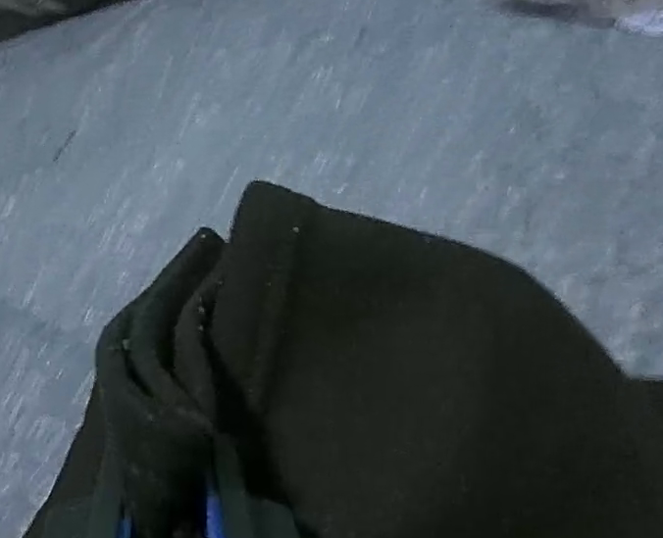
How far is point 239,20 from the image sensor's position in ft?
1.978

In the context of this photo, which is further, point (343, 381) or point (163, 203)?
point (163, 203)

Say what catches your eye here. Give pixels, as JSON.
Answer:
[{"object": "black garment", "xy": [463, 462]}]

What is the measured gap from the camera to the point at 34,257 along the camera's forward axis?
426 mm

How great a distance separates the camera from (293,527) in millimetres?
89

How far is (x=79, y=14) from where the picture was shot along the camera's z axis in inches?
30.46

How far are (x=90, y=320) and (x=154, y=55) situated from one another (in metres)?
0.362

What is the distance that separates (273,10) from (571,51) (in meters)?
0.314

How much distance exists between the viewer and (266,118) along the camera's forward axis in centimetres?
46.8

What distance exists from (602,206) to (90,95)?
0.508 m

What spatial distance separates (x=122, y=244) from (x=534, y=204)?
276 mm

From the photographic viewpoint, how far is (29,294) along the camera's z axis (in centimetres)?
39.7

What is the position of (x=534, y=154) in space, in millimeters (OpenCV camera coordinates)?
(132, -72, 367)

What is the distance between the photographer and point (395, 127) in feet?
1.367

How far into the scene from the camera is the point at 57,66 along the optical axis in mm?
673

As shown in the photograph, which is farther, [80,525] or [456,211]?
[456,211]

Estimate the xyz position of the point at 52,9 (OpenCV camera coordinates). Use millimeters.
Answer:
(-386, -393, 763)

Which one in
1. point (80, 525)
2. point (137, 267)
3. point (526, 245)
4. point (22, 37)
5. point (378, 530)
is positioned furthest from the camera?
point (22, 37)
